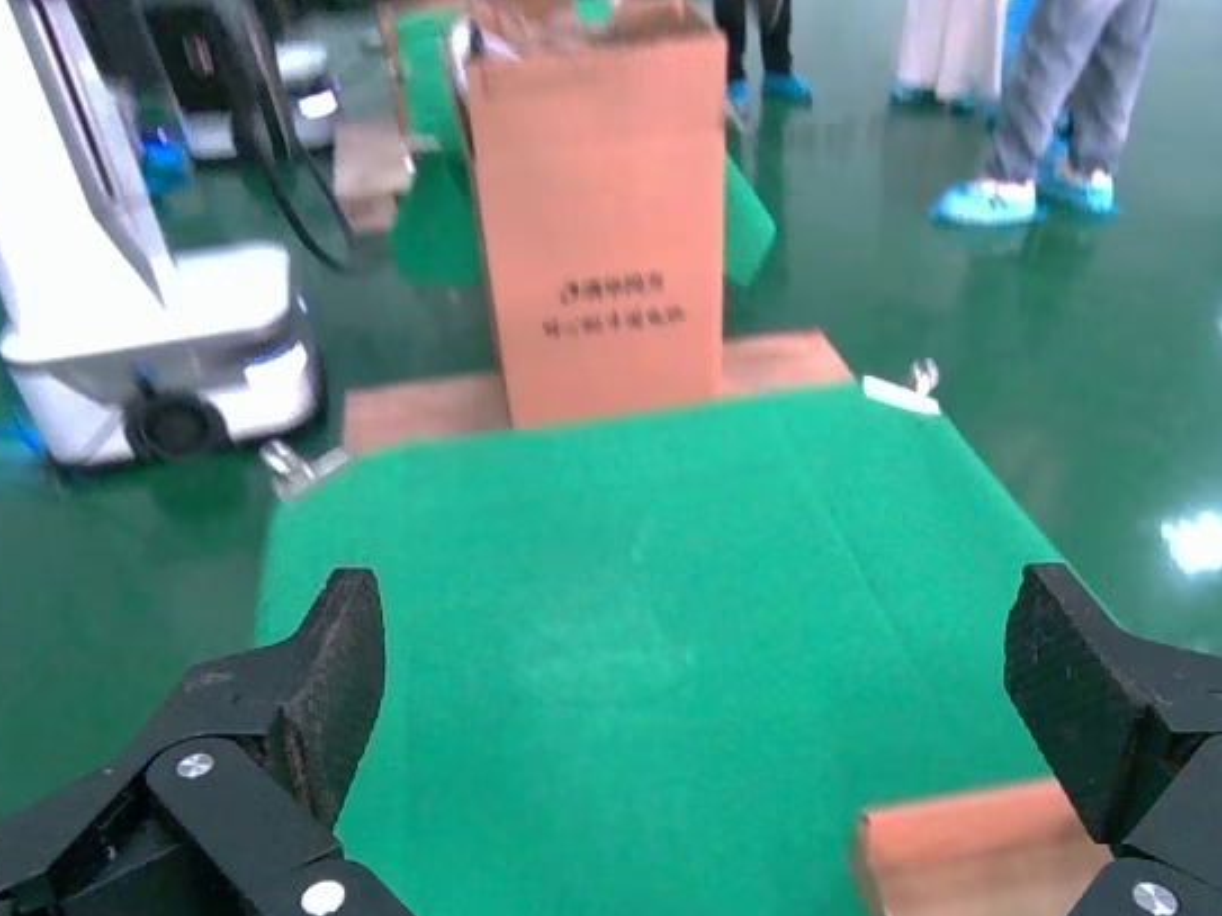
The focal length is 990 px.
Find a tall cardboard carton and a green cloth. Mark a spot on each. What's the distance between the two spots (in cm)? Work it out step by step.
Tall cardboard carton: at (595, 120), depth ≈ 148.6 cm
Green cloth: at (694, 588), depth ≈ 72.7 cm
Difference in the image plane ≈ 68.8 cm
Depth difference = 148.6 - 72.7 = 75.9 cm
Total distance = √(difference in the image plane² + depth difference²) = √(68.8² + 75.9²) = 102.4 cm
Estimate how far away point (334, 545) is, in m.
0.784
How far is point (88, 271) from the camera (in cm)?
188.0
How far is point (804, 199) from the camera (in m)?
2.832
